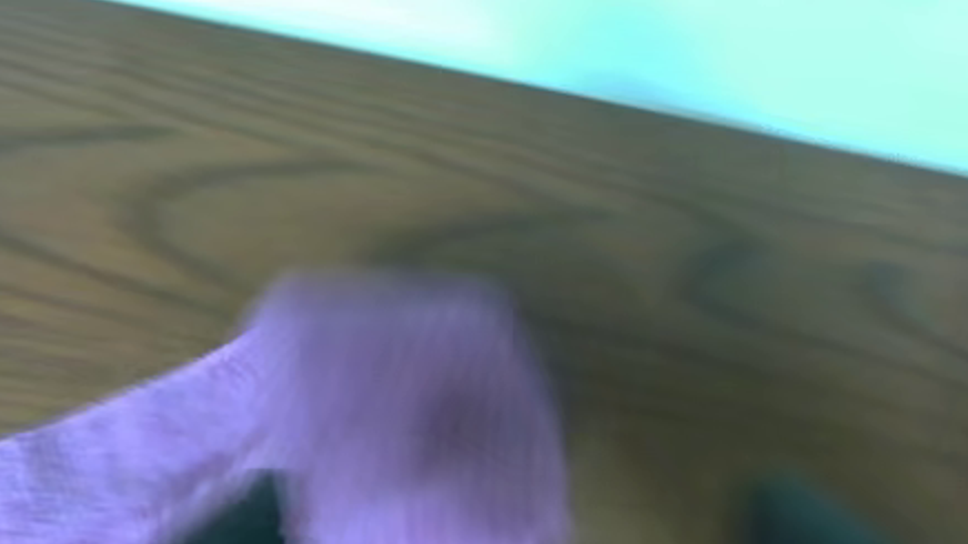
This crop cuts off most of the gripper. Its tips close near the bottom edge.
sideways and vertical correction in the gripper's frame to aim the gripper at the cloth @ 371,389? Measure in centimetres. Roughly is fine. left by 5 cm / down by 9 cm
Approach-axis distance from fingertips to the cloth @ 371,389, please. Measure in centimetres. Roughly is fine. 16 cm
